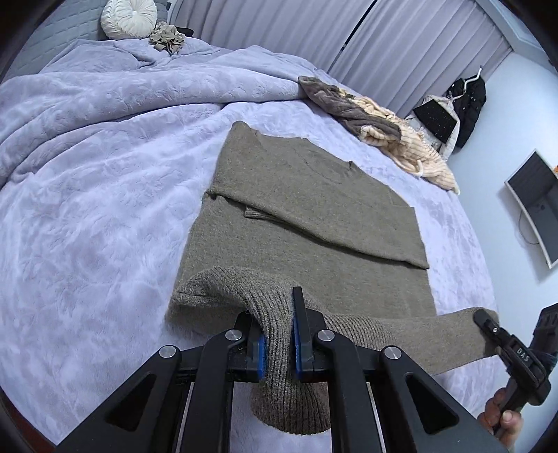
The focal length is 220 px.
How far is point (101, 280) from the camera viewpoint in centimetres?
15.5

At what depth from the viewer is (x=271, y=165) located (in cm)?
34.3

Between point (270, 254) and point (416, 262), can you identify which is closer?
point (270, 254)

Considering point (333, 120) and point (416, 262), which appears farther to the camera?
point (333, 120)

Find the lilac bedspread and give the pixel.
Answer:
(88,195)

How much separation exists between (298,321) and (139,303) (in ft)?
0.527

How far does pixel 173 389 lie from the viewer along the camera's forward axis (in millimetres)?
50

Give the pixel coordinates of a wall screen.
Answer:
(537,206)

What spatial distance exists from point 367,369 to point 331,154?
1.506ft

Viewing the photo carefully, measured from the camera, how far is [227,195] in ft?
0.880

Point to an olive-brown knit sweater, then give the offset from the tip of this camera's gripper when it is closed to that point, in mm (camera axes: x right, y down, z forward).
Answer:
(313, 222), offset (46, -56, 171)

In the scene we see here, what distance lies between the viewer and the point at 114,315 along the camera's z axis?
14.5 centimetres

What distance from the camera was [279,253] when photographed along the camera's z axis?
260 mm

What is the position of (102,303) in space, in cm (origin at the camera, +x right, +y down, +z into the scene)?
(-16.8, 6.2, 14.5)

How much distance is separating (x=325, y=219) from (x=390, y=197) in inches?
9.24

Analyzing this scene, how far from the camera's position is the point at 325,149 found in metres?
0.451

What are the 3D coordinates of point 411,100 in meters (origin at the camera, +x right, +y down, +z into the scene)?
(1.183, -1.248, 1.384)

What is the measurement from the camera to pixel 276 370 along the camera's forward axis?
0.249 ft

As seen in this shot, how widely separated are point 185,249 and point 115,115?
1.000 feet

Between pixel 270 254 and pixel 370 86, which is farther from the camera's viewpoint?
pixel 370 86
